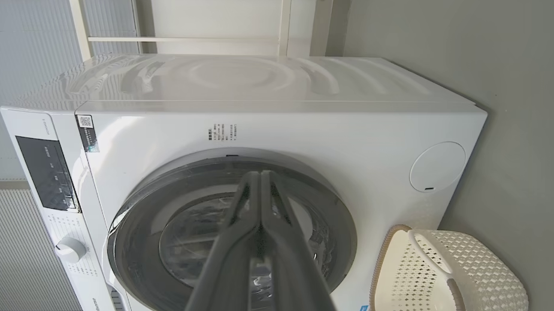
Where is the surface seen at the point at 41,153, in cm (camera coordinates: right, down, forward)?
(-32.5, -0.1, 37.5)

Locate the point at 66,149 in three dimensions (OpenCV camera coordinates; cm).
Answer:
(-29.3, -0.7, 38.2)

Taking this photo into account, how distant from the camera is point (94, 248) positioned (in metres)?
0.47

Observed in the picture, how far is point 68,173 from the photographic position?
1.307 ft

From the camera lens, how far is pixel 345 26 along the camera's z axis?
1098 millimetres

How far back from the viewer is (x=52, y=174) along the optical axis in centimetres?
39.3

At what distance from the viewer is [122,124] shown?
1.237 feet

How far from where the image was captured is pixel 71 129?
368mm

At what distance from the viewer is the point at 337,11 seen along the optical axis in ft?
3.50

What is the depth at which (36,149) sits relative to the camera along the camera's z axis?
37.1 cm

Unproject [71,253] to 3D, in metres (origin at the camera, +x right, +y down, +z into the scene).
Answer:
(-0.325, 0.157, 0.446)

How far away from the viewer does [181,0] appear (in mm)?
969
